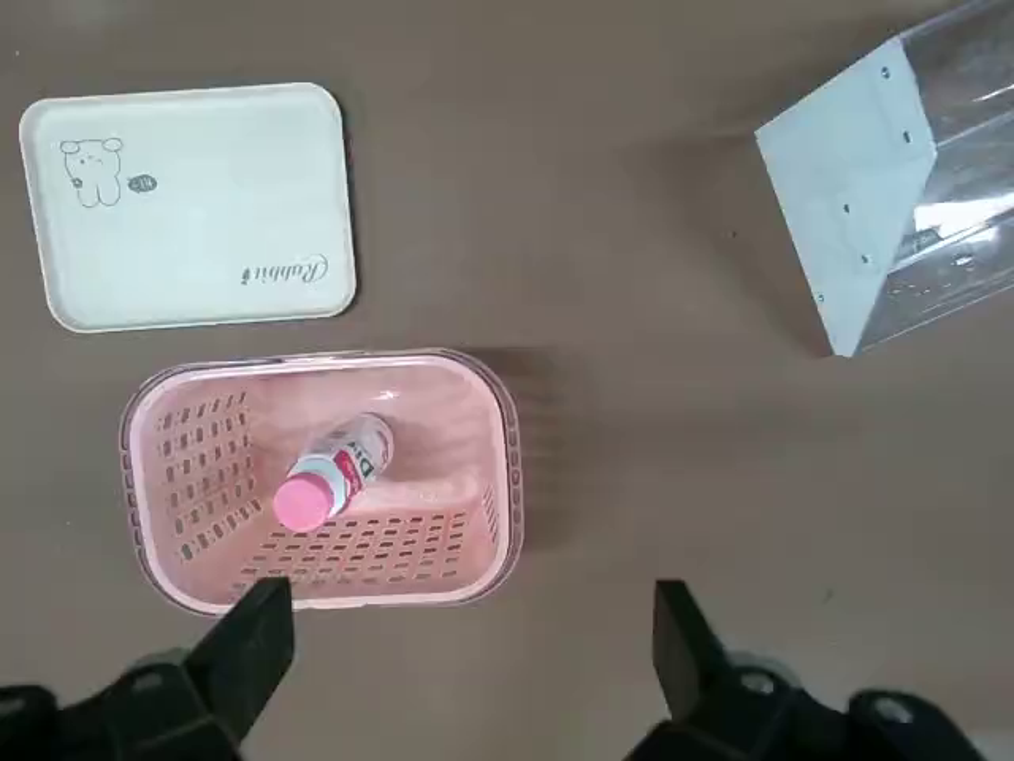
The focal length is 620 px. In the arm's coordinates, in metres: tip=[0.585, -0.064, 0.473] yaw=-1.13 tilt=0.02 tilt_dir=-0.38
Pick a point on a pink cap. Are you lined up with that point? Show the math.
Pink cap: at (300, 504)
Going straight down, the gripper lands at: (499, 412)
Offset right in the image ≈ -0.141 m
Offset up in the image ≈ -0.062 m
Image right, in the arm's axes = (cos(yaw), sin(yaw)) = (cos(-1.13), sin(-1.13)) = (0.427, -0.904)
Image up, in the arm's axes = (-sin(yaw), cos(yaw)) = (0.904, 0.427)
Move = offset right × image right + offset up × image up = -0.141 × (0.427, -0.904) + (-0.062) × (0.904, 0.427) = (-0.116, 0.101) m
New position = tip + move = (0.585, -0.064) + (-0.116, 0.101) = (0.469, 0.037) m
Distance to move = √((-0.116)² + 0.101²) = 0.154 m
Lined up (within 0.02 m)? 0.154 ≥ 0.02, so no
